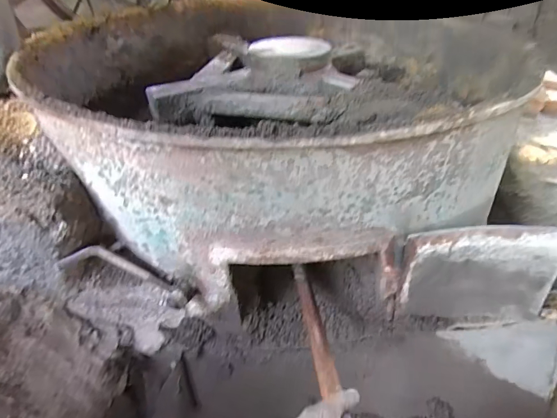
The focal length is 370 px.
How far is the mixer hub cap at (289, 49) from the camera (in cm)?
126.9
